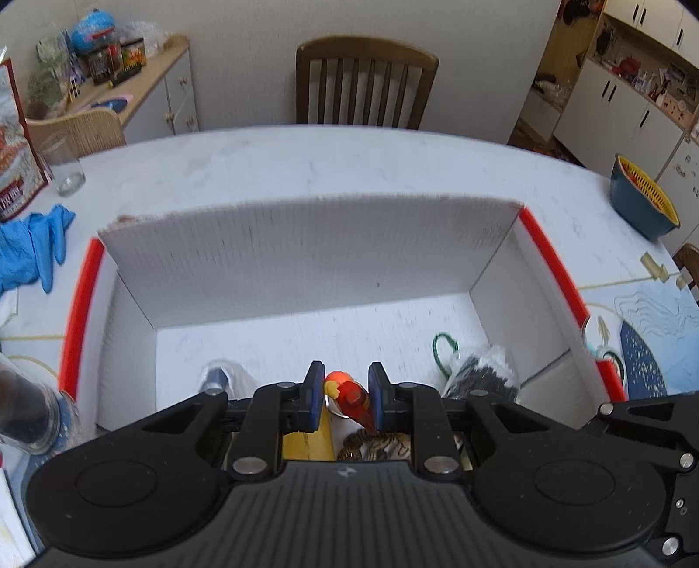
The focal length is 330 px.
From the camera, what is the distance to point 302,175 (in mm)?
360

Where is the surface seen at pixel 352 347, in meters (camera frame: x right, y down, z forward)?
(0.005, 0.043, 0.245)

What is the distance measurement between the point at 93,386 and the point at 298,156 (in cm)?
34.6

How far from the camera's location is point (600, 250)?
370 millimetres

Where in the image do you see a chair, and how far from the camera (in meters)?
[368,50], 0.796 meters

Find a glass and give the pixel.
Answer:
(65, 166)

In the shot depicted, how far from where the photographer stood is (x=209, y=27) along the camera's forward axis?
670mm

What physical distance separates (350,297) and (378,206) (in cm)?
8.7

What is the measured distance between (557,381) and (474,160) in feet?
1.203

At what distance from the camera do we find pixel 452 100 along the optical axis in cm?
105.1

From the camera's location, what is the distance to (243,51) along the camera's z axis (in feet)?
2.537

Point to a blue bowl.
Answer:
(642,201)

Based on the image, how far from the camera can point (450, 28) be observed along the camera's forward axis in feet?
2.609

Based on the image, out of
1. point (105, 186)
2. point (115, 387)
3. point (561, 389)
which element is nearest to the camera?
point (115, 387)

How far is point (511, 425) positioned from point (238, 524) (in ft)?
0.235

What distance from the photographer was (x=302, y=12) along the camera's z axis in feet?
2.315

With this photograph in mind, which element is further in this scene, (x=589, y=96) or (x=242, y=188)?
(x=589, y=96)

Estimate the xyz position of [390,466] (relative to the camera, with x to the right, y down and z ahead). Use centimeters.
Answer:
(0.9, 3.5, 5.9)

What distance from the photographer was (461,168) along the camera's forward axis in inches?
16.30

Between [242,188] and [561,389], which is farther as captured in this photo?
[242,188]
